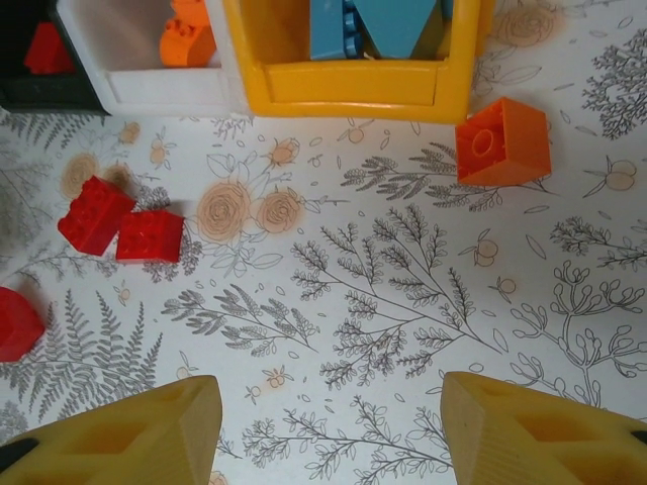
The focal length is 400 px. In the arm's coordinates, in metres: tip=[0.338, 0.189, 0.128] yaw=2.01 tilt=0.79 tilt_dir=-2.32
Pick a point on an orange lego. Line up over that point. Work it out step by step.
Orange lego: at (502, 141)
Where the gripper would land: (411, 372)
Offset right in the image ≈ 0.054 m
Offset up in the image ≈ 0.098 m
Image right, in the arm's axes = (cos(yaw), sin(yaw)) = (cos(2.01), sin(2.01)) = (-0.425, 0.905)
Image up, in the arm's axes = (-sin(yaw), cos(yaw)) = (-0.905, -0.425)
Move = offset right * image right + offset up * image up = 0.054 * (-0.425, 0.905) + 0.098 * (-0.905, -0.425) = (-0.112, 0.007) m
New position = tip + move = (0.338, 0.189) + (-0.112, 0.007) = (0.226, 0.196) m
Distance to move = sqrt((-0.112)^2 + 0.007^2) = 0.112 m
Lined up before the move (within 0.02 m)? 0.112 >= 0.02, so no
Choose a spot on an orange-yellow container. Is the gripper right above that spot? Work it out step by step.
Orange-yellow container: at (349, 86)
Where the gripper would land: (411, 372)
Offset right in the image ≈ -0.012 m
Offset up in the image ≈ 0.138 m
Image right, in the arm's axes = (cos(yaw), sin(yaw)) = (cos(2.01), sin(2.01)) = (-0.425, 0.905)
Image up, in the arm's axes = (-sin(yaw), cos(yaw)) = (-0.905, -0.425)
Move = offset right * image right + offset up * image up = -0.012 * (-0.425, 0.905) + 0.138 * (-0.905, -0.425) = (-0.120, -0.070) m
New position = tip + move = (0.338, 0.189) + (-0.120, -0.070) = (0.218, 0.119) m
Distance to move = sqrt((-0.120)^2 + (-0.070)^2) = 0.139 m
Lined up (within 0.02 m)? 0.139 >= 0.02, so no
